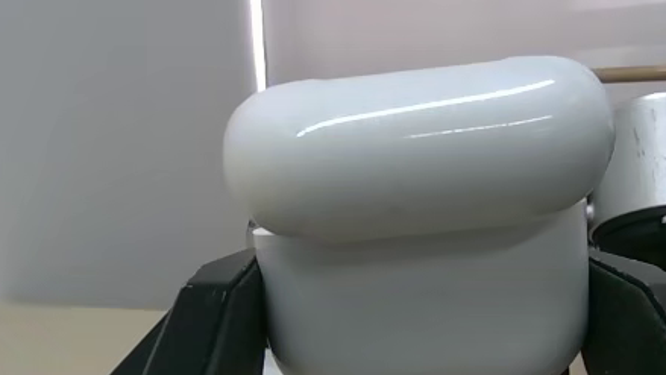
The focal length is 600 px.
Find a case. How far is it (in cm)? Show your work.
Location: (419, 236)
Opposite edges: (257, 253), (581, 218)
Size in the image = √((581 - 257)² + (253 - 218)²) = 326 px
Real size ≈ 4.7 cm
Depth = focal length · real size / size in the image = 600 · 4.7 / 326 = 8.7 cm
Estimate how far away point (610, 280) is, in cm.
8.7
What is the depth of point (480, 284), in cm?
8.7
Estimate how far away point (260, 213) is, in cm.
8.0
